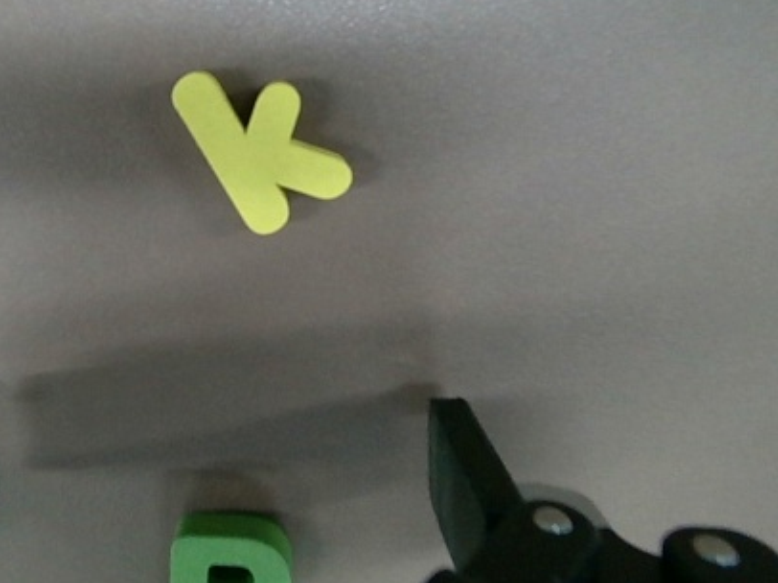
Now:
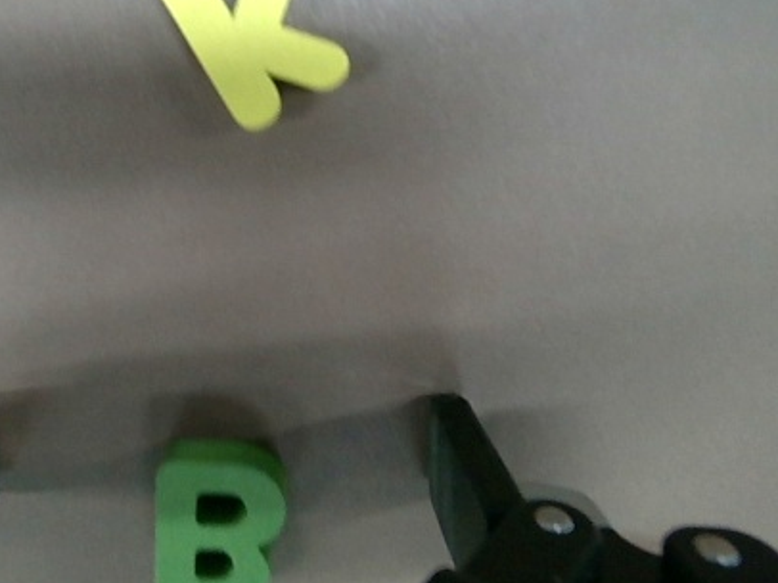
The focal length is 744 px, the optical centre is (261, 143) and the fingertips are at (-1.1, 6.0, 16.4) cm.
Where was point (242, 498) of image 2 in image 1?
[251, 570]
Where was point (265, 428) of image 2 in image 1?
[271, 497]
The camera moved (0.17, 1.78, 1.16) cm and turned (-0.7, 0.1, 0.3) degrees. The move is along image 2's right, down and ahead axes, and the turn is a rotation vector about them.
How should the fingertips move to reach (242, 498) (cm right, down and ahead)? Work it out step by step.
Same point in image 1: (251, 570)
Lens distortion: small
Without the rotation = (251, 570) rotated by (0.7, -0.1, -0.3) degrees = (252, 558)
Parallax in y = 558 − 498 = 60 px
Pixels from centre = 558 − 143 = 415 px
Depth = (focal length × move down − pixels from centre × move ahead) / parallax = (744 × 1.78 − 415 × 1.16) / 60 = (1324.32 − 481.4) / 60 = 842.92 / 60 = 14.0 cm
Right of the camera = (x − centre x) × depth / focal length = (242 − 261) × 14.0 / 744 = -0.4 cm
Down from the camera = (y − centre y) × depth / focal length = (498 − 143) × 14.0 / 744 = 6.7 cm
Offset = (right, down, depth) − fingertips = (-0.4, 6.7, 14.0) − (-1.1, 6.0, 16.4) = (0.7, 0.7, -2.4) cm
Would closing now pinch that exact spot? yes
